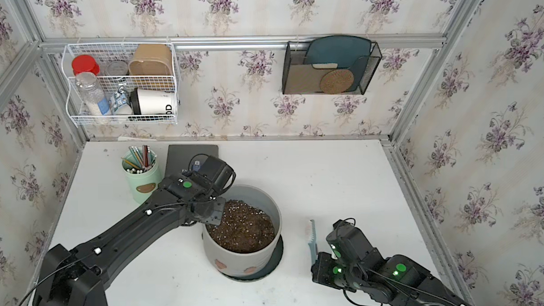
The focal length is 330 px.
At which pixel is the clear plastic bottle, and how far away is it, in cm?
(89, 85), 85.9 cm
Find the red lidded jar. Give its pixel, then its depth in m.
(84, 62), 0.938 m
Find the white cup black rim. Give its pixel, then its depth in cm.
(142, 102), 94.6 cm
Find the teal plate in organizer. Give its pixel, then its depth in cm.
(348, 52), 92.4 cm
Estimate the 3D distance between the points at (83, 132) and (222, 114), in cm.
52.3
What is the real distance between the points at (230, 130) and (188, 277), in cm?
57.5
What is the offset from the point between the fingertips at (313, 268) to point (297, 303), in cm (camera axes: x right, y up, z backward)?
-2.8, -10.7, -5.1
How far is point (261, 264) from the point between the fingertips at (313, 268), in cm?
12.7
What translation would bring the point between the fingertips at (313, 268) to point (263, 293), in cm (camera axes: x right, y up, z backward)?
-11.5, -8.7, -6.7
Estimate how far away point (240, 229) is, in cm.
87.3
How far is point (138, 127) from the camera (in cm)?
123.0
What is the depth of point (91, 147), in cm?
121.0
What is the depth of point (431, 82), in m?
1.064
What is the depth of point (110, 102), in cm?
95.2
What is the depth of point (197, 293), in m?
0.895
